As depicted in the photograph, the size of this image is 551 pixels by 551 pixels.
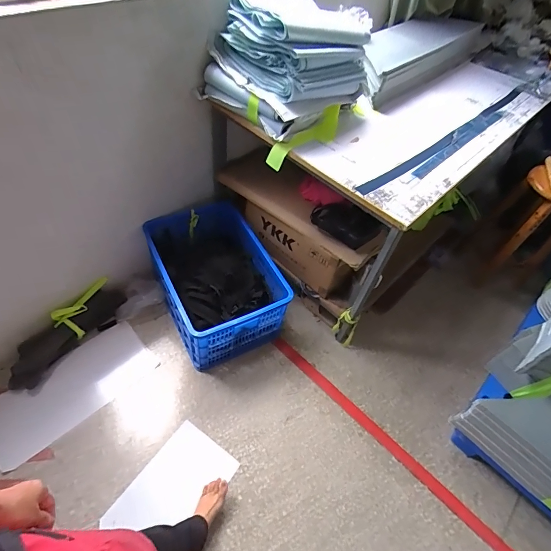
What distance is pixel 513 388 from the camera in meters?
1.311

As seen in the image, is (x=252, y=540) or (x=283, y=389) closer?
(x=252, y=540)

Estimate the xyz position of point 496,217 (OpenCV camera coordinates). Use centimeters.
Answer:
(108.7, -28.5, 175.5)

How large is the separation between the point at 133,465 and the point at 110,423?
0.169 m

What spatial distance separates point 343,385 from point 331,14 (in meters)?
1.458

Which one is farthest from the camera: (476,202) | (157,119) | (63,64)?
(476,202)

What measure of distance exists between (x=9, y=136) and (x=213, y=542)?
4.400ft

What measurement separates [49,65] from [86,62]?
9.3 centimetres

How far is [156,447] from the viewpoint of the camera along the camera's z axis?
1218mm

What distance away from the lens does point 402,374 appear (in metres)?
1.509

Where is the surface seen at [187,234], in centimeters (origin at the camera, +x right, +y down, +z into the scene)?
(-38.0, -17.5, 154.3)

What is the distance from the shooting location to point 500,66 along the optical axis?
6.477ft

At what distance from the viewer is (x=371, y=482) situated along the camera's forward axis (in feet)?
4.031

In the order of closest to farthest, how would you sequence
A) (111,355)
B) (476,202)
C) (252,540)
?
(252,540) < (111,355) < (476,202)

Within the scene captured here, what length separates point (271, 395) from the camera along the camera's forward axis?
1.359m

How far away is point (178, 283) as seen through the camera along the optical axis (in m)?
1.367

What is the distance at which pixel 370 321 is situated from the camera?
1641 millimetres

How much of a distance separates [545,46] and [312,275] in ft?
6.450

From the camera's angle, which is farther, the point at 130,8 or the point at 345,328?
the point at 345,328

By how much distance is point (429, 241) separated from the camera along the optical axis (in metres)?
1.752

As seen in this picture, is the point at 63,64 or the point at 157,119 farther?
the point at 157,119

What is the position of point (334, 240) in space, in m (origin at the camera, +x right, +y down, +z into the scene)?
(0.223, -0.132, 1.349)

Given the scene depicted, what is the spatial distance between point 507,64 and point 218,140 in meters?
1.760
